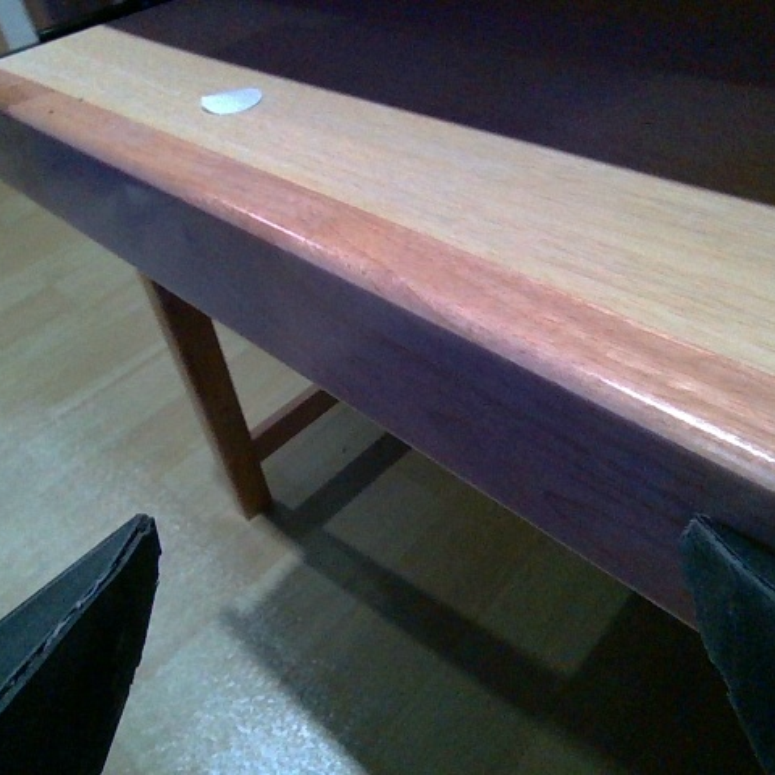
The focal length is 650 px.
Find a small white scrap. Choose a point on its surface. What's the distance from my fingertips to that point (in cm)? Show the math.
Where the fingertips would meet: pixel (412, 539), depth ≈ 10.0 cm
Small white scrap: pixel (231, 99), depth ≈ 26.4 cm
Ahead = object depth - fingertip depth = 26.4 - 10.0 = 16.4 cm
Right of the fingertips ≈ -6.2 cm
Down from the fingertips ≈ -14.5 cm
Straight-line distance = √(ahead² + right² + down²) = √(16.4² + (-6.2)² + (-14.5)²) = 22.8 cm
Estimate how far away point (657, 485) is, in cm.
10.1
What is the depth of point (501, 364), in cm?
11.2
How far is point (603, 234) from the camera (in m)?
0.169
